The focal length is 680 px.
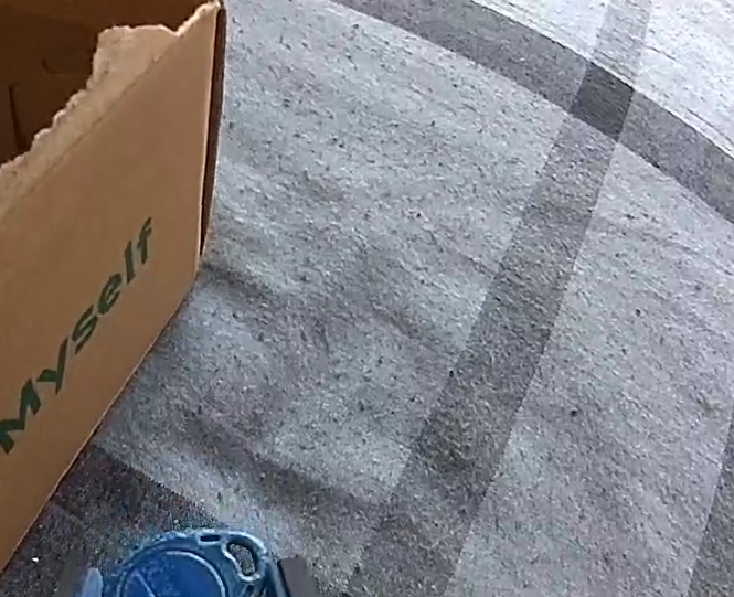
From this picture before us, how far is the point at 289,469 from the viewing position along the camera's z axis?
19.9cm

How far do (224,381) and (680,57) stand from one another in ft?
1.153

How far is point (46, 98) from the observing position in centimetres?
18.3

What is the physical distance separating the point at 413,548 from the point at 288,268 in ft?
0.335

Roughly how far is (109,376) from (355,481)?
0.080m

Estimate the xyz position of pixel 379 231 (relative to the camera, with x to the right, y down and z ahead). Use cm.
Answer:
(0.5, -2.5, 25.0)

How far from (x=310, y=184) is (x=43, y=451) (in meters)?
0.143

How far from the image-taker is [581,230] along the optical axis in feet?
0.912

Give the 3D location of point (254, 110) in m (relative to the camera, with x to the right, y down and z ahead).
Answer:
(-0.043, -0.078, 0.270)

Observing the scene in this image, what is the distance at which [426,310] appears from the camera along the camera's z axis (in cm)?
23.8

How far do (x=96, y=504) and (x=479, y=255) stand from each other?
6.40 inches

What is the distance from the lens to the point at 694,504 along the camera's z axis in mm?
226

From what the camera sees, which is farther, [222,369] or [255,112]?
[255,112]

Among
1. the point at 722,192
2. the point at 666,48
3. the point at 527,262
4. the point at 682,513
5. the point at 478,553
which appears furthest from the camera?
the point at 666,48

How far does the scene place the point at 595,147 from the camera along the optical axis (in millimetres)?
308

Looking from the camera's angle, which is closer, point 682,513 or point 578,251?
point 682,513

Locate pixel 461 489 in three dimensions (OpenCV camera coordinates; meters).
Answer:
(0.032, 0.059, 0.208)

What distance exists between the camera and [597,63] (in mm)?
345

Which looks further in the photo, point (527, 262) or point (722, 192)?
point (722, 192)

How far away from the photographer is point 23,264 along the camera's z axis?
10.9 centimetres

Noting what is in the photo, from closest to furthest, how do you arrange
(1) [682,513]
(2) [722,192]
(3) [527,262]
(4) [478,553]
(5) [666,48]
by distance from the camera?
1. (4) [478,553]
2. (1) [682,513]
3. (3) [527,262]
4. (2) [722,192]
5. (5) [666,48]

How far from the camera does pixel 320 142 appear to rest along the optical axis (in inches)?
10.54

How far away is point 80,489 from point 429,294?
13.5 centimetres
